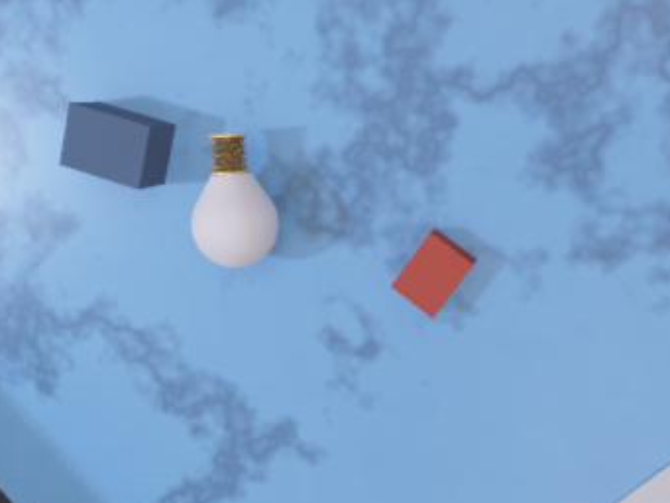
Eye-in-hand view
The bulb @ (234, 209) lies at roughly 366 mm from the camera.
From the viewpoint of this photo, point (409, 384) is 394 mm away.
The distance between the lens and the block @ (433, 272) is 369 mm.
The z-distance from the camera to point (443, 350) is 387 mm.
Comparing point (181, 274) and point (645, 201), the smaller distance from the camera belongs to point (645, 201).
